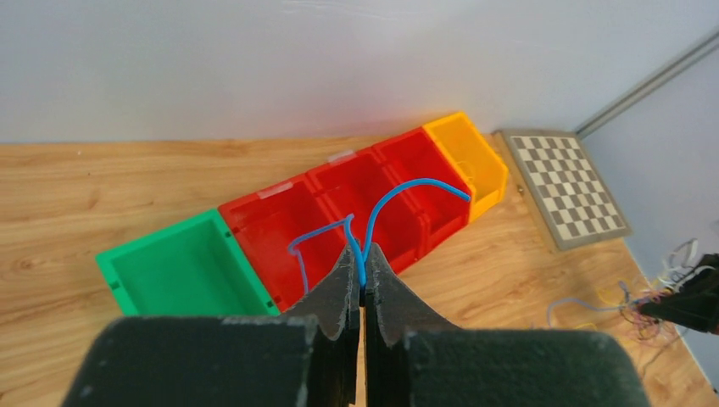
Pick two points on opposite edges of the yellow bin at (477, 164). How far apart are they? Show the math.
Real span ≈ 18.1 cm
Edge pixels: (449, 115), (493, 204)
Span in the image = √((493 - 449)² + (204 - 115)²) = 99 px
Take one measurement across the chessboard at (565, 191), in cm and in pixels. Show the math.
Real span ≈ 28.5 cm
Edge pixels: (535, 131), (592, 243)
Span in the image = √((592 - 535)² + (243 - 131)²) = 126 px
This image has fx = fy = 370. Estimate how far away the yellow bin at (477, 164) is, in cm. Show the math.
Distance = focal length · real span / span in the image = 370 · 18.1 / 99 = 67.6 cm
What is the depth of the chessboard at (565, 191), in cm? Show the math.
Distance = focal length · real span / span in the image = 370 · 28.5 / 126 = 83.7 cm
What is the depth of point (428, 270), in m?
0.588
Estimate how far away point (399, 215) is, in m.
0.545
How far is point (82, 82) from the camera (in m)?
0.380
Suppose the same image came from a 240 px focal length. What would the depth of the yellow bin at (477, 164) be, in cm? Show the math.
Distance = focal length · real span / span in the image = 240 · 18.1 / 99 = 43.9 cm
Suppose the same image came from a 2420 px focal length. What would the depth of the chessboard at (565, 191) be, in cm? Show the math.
Distance = focal length · real span / span in the image = 2420 · 28.5 / 126 = 547.4 cm
